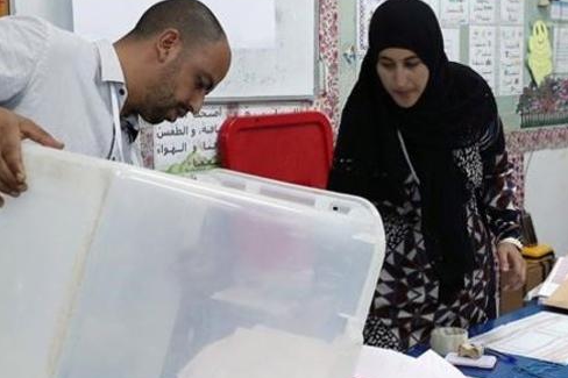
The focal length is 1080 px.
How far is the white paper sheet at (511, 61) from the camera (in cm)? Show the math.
Edge pixels: (513, 25), (508, 95)
Real size ~ 29.0 cm
Apparent size = sqrt((513 - 508)**2 + (95 - 25)**2) = 70 px
Distance = focal length * real size / apparent size = 1080 * 29.0 / 70 = 447.4 cm
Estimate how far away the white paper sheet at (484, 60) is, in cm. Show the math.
Edge pixels: (493, 25), (493, 88)
Real size ~ 25.0 cm
Apparent size = 88 - 25 = 63 px
Distance = focal length * real size / apparent size = 1080 * 25.0 / 63 = 428.6 cm
